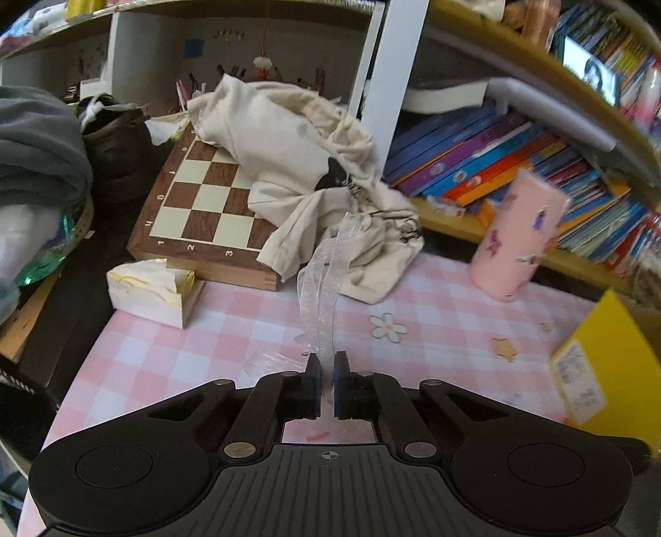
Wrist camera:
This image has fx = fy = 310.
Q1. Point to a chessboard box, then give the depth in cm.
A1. (198, 206), 26.2 centimeters

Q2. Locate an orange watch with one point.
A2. I can't find the orange watch in this picture.

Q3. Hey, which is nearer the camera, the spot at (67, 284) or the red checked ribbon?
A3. I can't tell, because I don't see any red checked ribbon.

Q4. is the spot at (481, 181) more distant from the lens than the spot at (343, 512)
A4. Yes

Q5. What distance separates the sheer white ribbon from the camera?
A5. 12.9 centimeters

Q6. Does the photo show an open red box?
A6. No

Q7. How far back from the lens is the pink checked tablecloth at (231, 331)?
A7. 24.8 centimeters

